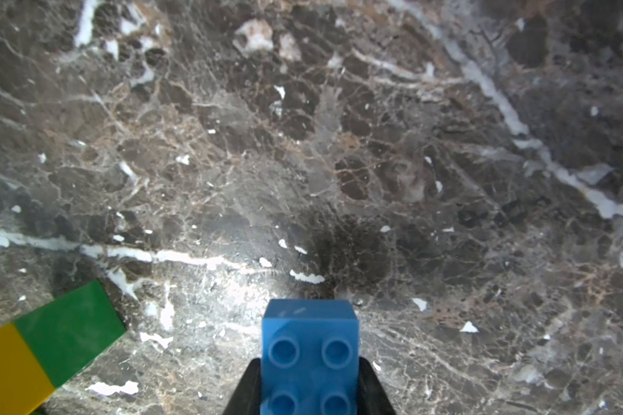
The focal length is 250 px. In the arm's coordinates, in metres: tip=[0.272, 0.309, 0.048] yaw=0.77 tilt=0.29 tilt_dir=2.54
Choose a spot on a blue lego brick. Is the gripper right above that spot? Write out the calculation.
Blue lego brick: at (309, 368)
Spot straight below the gripper: (307, 370)
Gap right in the image ≈ 0.001 m
Gap up in the image ≈ 0.010 m
Image right, in the arm's axes = (cos(yaw), sin(yaw)) = (cos(0.77), sin(0.77)) = (0.718, 0.696)
Image up, in the arm's axes = (-sin(yaw), cos(yaw)) = (-0.696, 0.718)
Move = gap right · image right + gap up · image up = 0.001 · (0.718, 0.696) + 0.010 · (-0.696, 0.718) = (-0.006, 0.008) m
Target = tip + move = (0.272, 0.309) + (-0.006, 0.008) = (0.266, 0.317) m
Length of the move = √((-0.006)² + 0.008²) = 0.010 m
Lined up (within 0.02 m)? 0.010 < 0.02, so yes
